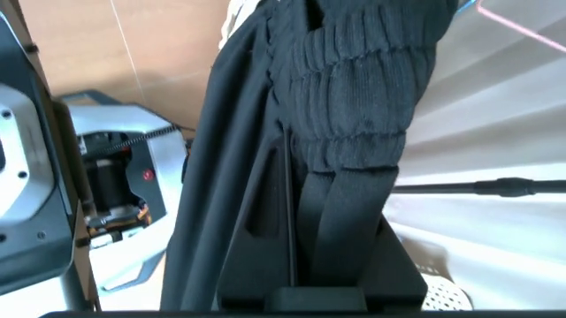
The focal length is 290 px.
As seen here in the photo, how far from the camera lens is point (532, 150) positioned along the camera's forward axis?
58.8 cm

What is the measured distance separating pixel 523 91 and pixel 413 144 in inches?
17.66

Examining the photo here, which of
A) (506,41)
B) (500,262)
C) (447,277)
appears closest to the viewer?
(506,41)

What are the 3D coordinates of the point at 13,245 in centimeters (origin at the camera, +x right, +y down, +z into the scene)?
(-26.2, 8.5, 27.5)

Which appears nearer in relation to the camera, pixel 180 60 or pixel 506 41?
pixel 506 41

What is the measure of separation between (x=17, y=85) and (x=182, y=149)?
23.28 inches

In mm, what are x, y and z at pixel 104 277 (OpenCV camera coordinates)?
(-499, 338, 797)

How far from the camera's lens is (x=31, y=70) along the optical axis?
0.297m

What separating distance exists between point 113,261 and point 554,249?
3.619ft

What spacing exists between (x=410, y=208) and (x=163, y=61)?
1.146 metres

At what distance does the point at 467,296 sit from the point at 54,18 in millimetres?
1785

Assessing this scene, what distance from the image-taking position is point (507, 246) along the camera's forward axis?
71.6cm

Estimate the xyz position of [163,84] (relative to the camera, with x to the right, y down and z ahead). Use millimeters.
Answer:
(-464, -297, 1119)

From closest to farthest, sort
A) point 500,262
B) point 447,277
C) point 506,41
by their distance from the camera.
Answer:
point 506,41 → point 500,262 → point 447,277

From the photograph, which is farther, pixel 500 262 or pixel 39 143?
pixel 500 262

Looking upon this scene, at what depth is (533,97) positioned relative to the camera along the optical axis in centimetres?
59.5

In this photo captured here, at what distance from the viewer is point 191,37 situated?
3.818 feet

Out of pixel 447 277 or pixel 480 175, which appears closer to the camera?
pixel 480 175

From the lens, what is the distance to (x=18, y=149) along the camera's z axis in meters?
0.272

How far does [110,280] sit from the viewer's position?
805 millimetres

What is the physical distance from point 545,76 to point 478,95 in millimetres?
140

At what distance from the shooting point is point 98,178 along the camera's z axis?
836 mm

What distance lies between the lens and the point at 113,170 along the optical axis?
85.6 cm
